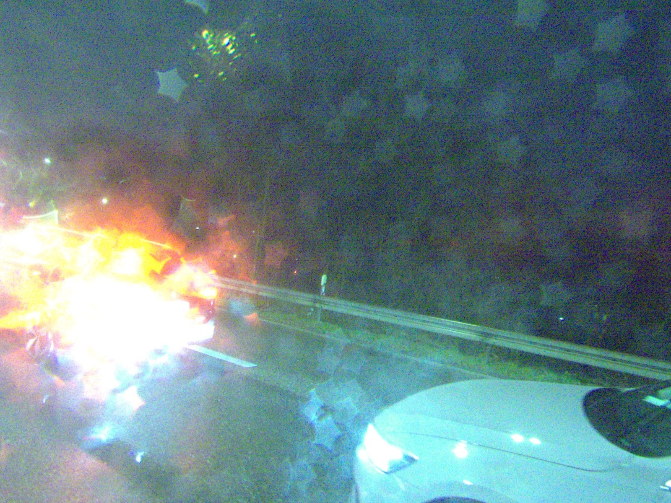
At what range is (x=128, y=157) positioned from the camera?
130 ft

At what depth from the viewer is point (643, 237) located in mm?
13310

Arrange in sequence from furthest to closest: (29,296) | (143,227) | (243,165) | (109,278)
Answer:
(143,227), (243,165), (29,296), (109,278)

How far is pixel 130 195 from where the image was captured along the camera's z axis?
22340mm

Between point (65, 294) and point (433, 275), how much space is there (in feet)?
32.3

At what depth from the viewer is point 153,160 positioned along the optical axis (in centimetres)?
4134

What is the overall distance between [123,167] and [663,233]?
37.2 meters

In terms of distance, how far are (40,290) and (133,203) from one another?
19879mm

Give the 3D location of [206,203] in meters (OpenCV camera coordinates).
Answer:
(-5.82, -2.06, 18.84)

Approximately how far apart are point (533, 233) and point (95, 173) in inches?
1303

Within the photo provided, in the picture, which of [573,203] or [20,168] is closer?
[573,203]

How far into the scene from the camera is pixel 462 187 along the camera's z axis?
15.3m

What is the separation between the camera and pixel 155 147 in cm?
3841

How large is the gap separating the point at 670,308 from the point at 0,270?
14.5m

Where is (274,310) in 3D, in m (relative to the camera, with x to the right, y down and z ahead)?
(-1.67, 1.56, 11.32)

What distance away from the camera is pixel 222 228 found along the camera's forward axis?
1826 centimetres

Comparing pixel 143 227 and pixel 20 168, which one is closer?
pixel 143 227

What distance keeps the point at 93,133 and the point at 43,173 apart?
4977 millimetres

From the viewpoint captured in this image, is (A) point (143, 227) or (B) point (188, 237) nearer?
(B) point (188, 237)

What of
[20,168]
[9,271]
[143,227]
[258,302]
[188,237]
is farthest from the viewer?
[20,168]

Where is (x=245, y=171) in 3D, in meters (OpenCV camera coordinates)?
(-3.52, -3.01, 16.28)

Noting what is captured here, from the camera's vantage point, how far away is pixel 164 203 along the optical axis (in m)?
21.8

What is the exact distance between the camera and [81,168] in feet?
112
